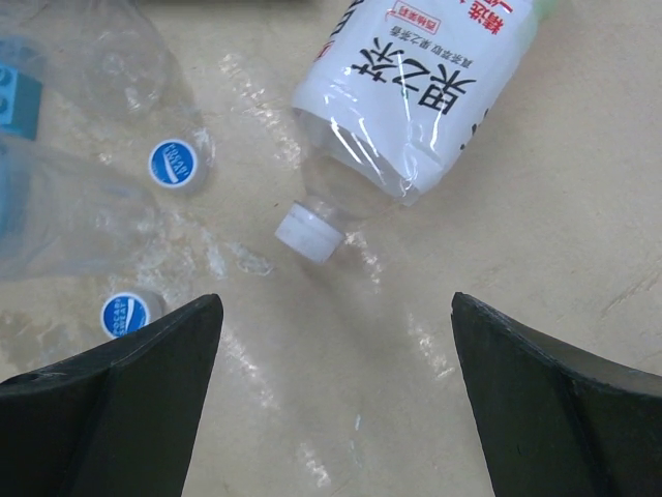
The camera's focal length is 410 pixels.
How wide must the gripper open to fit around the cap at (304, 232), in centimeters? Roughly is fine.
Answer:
2 cm, roughly.
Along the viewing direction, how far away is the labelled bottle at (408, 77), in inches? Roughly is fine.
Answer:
Depth: 7 in.
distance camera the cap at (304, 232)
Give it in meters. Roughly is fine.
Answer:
0.20 m.
